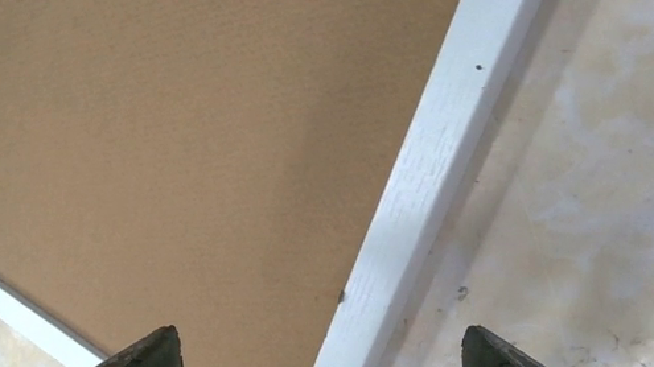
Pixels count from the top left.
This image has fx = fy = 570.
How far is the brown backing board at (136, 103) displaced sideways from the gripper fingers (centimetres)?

Left: 7.9 cm.

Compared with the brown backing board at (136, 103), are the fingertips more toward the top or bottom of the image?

Bottom.

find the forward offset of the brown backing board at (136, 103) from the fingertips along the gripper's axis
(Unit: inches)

About 4.8 in.

